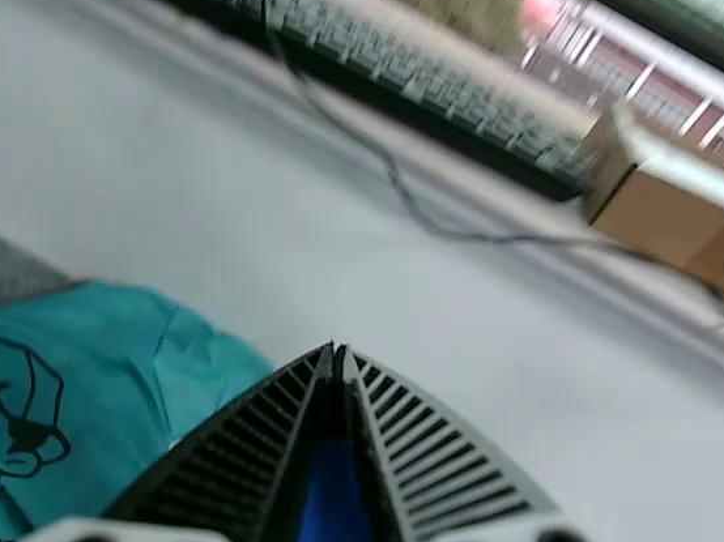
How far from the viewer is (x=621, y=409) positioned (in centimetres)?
48.7

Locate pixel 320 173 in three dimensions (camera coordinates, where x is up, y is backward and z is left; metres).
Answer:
(0.076, -0.459, 0.032)

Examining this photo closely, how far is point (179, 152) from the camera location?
1.555 ft

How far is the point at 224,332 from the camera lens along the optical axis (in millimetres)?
511

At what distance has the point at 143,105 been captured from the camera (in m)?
0.467

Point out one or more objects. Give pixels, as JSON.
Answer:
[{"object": "teal shirt", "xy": [54, 392]}]

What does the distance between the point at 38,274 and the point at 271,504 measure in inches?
19.71

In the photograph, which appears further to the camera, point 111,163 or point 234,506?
point 111,163

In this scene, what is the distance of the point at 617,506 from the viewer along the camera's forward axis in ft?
1.699

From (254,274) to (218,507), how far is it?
0.419 metres

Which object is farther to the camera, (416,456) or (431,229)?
(431,229)

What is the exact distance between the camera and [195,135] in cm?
46.7

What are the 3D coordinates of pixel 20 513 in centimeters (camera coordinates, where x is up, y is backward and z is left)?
(-14.3, -34.9, 20.1)

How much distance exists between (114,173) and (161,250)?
0.073 m

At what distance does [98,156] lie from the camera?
0.489 m

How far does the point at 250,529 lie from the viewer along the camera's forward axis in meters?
0.081

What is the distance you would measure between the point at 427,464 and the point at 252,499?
0.089 feet
